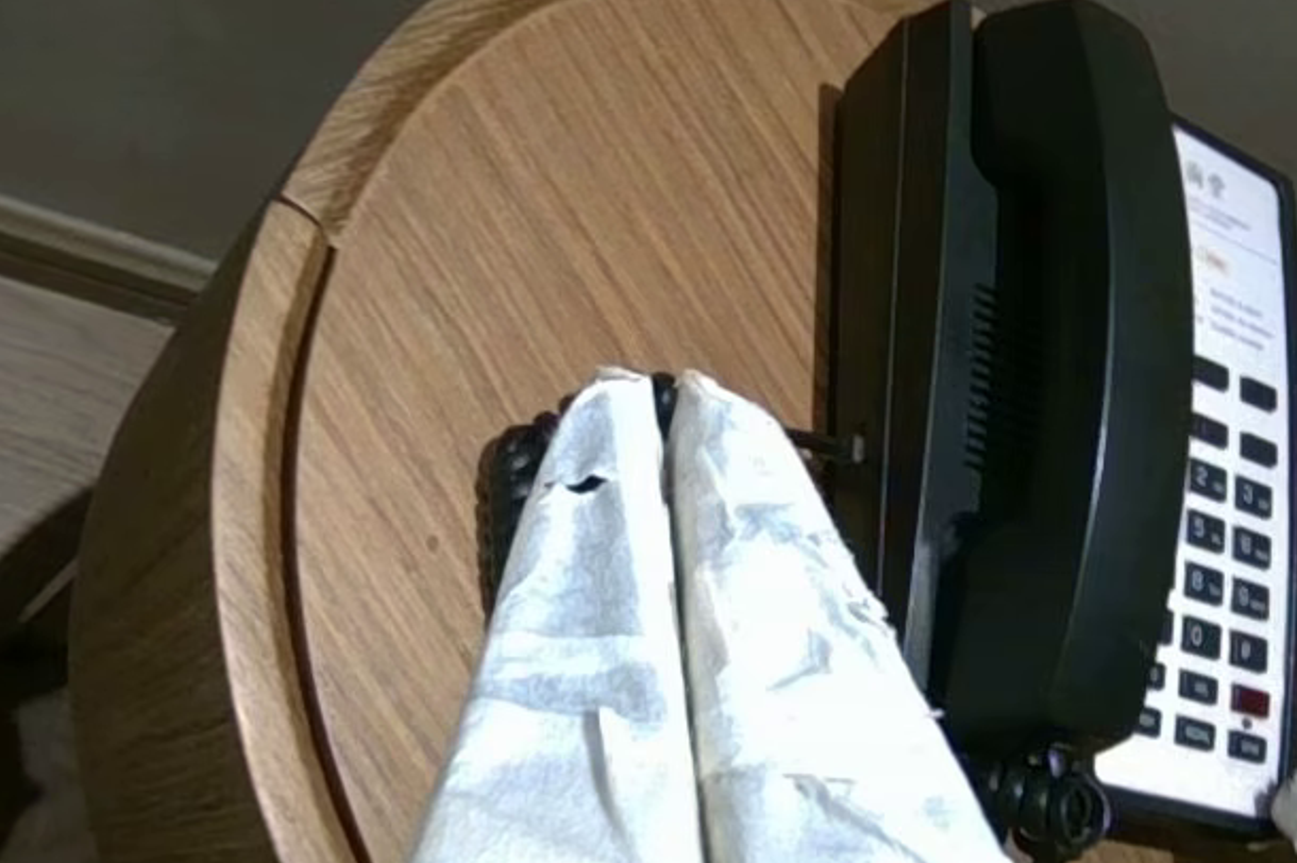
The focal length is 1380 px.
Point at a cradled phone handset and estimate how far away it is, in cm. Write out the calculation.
Location: (1042, 317)
Edges: (1064, 1), (1064, 857)
Apparent size = 857 - 1 = 856 px
Actual size ≈ 22.3 cm
Distance from the camera = focal length * actual size / apparent size = 1380 * 22.3 / 856 = 36.0 cm
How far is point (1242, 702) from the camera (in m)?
0.386
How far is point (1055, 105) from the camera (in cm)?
35.9
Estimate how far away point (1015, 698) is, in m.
0.323
